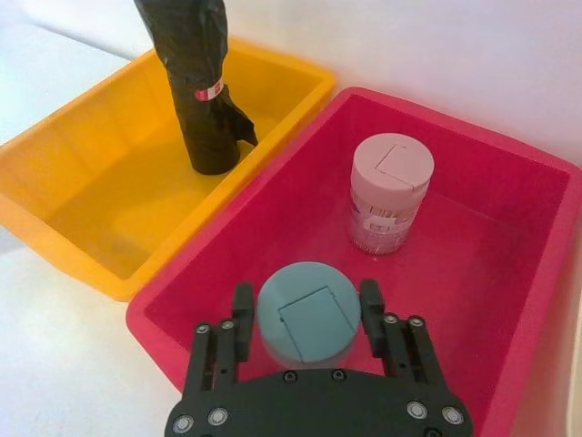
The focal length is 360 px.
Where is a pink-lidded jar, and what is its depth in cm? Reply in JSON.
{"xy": [388, 191], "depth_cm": 21.4}
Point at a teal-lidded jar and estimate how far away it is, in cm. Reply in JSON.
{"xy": [305, 318], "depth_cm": 16.1}
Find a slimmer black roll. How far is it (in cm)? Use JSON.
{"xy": [200, 82], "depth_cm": 25.3}
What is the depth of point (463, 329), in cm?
24.0
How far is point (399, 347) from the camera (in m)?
0.140
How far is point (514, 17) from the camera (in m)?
0.226
